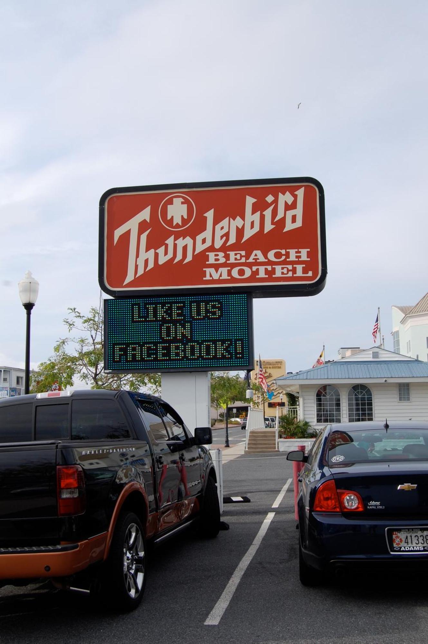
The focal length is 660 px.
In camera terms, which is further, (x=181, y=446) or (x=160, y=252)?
(x=160, y=252)

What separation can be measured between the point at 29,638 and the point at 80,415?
6.96 ft

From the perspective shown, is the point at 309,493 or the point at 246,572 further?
the point at 246,572

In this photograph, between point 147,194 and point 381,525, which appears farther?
point 147,194

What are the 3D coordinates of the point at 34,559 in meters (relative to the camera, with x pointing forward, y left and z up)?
(4.56, 1.23, -1.63)

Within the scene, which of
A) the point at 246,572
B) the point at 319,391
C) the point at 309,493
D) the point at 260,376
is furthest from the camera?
the point at 260,376

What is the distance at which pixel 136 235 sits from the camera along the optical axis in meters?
13.0

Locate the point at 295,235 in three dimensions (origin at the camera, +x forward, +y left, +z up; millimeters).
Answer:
(12758, -1571, 1655)

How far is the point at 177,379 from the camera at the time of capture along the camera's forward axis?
1240 cm

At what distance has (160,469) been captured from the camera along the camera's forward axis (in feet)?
21.7

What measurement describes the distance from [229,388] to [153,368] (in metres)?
25.6

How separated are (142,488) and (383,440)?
2302 millimetres

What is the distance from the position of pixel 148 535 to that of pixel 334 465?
6.01 feet

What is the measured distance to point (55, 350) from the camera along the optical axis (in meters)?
21.5

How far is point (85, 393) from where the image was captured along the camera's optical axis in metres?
6.53

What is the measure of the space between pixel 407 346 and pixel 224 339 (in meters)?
47.8

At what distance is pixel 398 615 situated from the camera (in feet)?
17.1

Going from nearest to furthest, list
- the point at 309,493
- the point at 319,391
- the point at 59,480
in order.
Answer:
the point at 59,480, the point at 309,493, the point at 319,391

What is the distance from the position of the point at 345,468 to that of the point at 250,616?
142cm

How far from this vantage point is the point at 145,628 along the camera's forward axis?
200 inches

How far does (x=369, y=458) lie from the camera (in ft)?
19.6

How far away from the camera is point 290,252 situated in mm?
12719

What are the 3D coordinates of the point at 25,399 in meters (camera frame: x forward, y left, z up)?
(6.59, 1.87, -0.77)
